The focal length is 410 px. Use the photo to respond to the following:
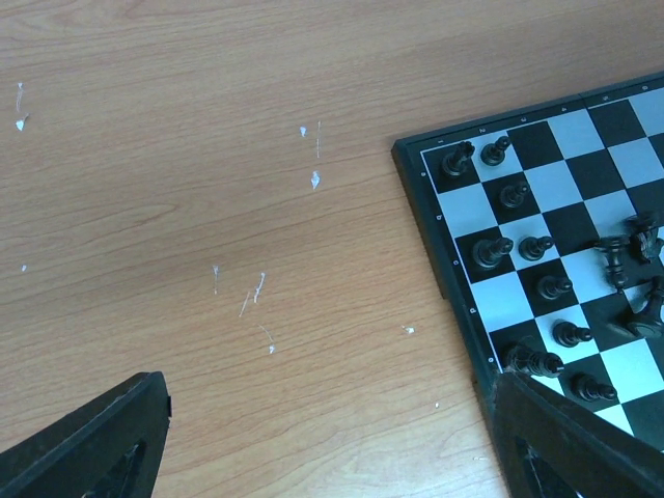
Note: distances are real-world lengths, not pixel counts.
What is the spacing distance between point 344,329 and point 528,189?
0.512 feet

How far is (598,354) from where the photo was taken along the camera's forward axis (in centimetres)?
25.0

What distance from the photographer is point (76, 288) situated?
0.881 feet

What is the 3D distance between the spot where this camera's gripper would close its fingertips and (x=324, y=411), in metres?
0.17

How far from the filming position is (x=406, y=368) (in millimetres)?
262

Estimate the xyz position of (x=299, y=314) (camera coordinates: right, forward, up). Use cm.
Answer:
(-1.9, 26.9, -4.2)

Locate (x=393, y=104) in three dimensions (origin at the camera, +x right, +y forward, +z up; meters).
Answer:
(0.049, 0.303, 0.110)

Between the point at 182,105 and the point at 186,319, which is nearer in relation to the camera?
the point at 186,319

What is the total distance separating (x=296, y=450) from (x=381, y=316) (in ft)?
0.33

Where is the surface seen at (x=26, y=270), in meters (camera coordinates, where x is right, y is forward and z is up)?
(-0.203, 0.270, -0.013)

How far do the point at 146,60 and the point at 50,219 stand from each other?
13.8 centimetres

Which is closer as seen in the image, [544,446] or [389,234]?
[544,446]

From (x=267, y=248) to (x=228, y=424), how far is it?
11.5 centimetres

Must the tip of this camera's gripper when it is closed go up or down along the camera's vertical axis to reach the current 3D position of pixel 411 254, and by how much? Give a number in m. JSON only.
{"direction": "up", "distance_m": 0.032}

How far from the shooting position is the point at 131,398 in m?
0.08

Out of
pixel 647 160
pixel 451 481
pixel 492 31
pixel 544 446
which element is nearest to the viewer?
pixel 544 446

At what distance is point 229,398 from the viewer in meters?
0.26

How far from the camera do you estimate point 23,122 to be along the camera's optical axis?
0.964 ft

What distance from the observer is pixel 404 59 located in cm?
31.2

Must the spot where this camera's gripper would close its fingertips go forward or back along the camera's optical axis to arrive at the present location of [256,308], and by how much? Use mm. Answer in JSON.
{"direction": "forward", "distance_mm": 174}

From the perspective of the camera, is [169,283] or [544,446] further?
[169,283]

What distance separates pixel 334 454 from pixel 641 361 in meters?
0.20

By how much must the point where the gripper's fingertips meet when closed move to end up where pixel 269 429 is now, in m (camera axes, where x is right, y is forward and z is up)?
(-0.038, 0.158, -0.077)

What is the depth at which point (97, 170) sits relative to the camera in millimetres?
287

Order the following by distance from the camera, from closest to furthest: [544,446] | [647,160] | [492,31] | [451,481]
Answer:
[544,446] < [451,481] < [647,160] < [492,31]

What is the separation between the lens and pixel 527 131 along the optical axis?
0.28 m

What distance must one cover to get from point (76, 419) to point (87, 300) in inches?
9.08
